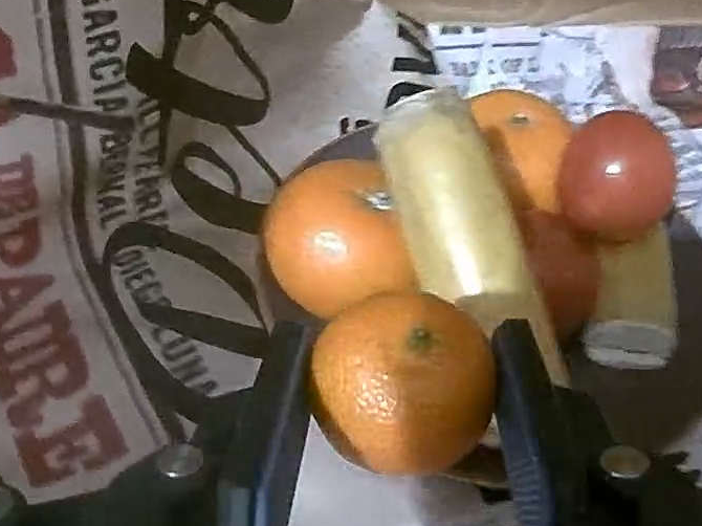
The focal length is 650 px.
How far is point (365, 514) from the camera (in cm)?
18.3
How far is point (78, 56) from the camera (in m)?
0.206
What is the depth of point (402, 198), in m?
0.195
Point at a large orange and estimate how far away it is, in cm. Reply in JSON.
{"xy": [401, 371], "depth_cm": 9.9}
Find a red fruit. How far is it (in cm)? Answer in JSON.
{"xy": [616, 182], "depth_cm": 21.5}
